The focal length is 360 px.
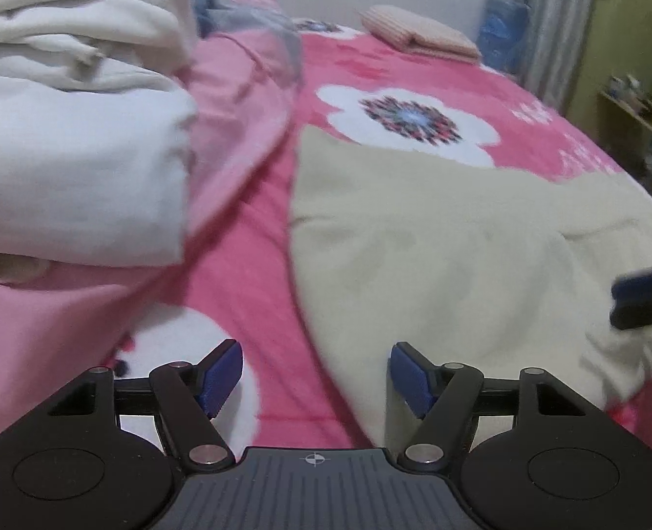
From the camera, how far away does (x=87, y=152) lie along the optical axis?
13.5 cm

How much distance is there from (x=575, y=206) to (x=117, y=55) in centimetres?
39.4

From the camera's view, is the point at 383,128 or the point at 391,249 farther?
the point at 383,128

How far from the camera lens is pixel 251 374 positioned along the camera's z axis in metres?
0.178

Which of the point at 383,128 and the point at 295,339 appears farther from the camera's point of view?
the point at 383,128

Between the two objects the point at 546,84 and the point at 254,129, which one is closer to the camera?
the point at 254,129

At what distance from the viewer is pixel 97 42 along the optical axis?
0.542ft

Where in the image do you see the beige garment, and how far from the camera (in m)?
(452, 253), 0.215 m

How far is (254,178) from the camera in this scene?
286mm

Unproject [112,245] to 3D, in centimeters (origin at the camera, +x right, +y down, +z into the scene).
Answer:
(-9.7, -0.9, 14.7)

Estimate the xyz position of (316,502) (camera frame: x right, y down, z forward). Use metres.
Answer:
(-0.001, 0.037, 0.049)

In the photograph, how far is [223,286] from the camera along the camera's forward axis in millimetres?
213

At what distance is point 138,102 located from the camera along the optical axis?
0.176 metres

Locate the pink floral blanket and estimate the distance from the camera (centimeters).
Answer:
[257,283], 21.8 centimeters

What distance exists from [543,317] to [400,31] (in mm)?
770

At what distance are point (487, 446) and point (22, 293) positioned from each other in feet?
0.569

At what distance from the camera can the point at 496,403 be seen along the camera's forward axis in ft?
0.291

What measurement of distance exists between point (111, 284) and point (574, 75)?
81.50 inches

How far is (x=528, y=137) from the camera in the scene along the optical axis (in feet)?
1.519
